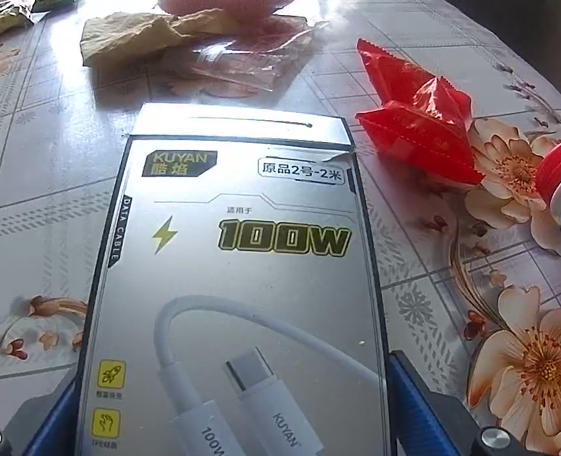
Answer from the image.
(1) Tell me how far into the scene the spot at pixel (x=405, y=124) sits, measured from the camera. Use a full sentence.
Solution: From the lens, the spot at pixel (x=405, y=124) is about 18.4 cm away.
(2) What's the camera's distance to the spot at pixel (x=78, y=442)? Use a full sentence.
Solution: The spot at pixel (x=78, y=442) appears at a camera distance of 7.7 cm.
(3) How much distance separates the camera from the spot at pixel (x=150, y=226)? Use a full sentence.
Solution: In this image, the depth of the spot at pixel (x=150, y=226) is roughly 11.1 cm.
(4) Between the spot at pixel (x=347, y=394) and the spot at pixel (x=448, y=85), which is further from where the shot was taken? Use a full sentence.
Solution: Checking the spot at pixel (x=448, y=85) against the spot at pixel (x=347, y=394), the farther from the camera turns out to be the spot at pixel (x=448, y=85).
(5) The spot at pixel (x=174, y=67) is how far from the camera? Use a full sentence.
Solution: The distance between the lens and the spot at pixel (x=174, y=67) is 24.9 cm.
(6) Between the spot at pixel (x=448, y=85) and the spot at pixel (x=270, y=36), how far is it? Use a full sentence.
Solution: The spot at pixel (x=270, y=36) and the spot at pixel (x=448, y=85) sit about 13.1 cm from each other.
